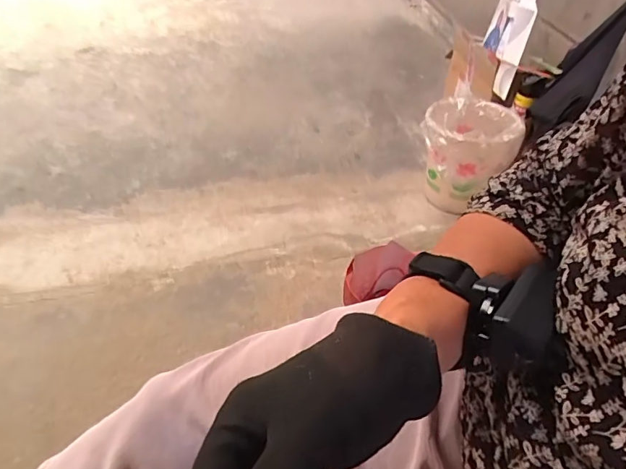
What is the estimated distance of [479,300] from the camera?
28.1cm

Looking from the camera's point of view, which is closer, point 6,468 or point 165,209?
point 6,468

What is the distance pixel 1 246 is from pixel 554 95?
131.2 cm

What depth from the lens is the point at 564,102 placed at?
3.293 feet

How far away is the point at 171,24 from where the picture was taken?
1.852 meters

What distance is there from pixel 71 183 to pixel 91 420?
0.696 m

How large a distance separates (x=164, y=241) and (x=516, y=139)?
84.4cm

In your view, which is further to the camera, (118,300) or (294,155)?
(294,155)

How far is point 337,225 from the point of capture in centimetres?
116.5

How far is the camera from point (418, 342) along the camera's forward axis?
0.787 feet

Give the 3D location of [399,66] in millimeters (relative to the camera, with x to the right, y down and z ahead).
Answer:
(277, -537, 1495)

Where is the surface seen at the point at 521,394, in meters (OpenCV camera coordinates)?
(0.125, 0.095, 0.279)

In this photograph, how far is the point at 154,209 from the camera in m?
1.210

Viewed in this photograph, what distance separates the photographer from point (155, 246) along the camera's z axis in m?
1.107

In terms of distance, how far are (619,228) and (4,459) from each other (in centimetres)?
91.2

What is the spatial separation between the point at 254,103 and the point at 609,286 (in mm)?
1464

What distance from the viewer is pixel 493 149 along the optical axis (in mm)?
1045

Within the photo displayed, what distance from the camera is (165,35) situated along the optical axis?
1813 mm

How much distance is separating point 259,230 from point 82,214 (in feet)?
1.525

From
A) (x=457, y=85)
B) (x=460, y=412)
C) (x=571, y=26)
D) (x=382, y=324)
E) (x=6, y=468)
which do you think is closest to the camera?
(x=382, y=324)

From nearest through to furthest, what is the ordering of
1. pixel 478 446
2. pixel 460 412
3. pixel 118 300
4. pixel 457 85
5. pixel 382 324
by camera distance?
pixel 382 324, pixel 478 446, pixel 460 412, pixel 118 300, pixel 457 85

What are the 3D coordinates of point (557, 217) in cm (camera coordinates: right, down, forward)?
(17.3, -1.2, 33.0)

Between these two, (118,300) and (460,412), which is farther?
(118,300)
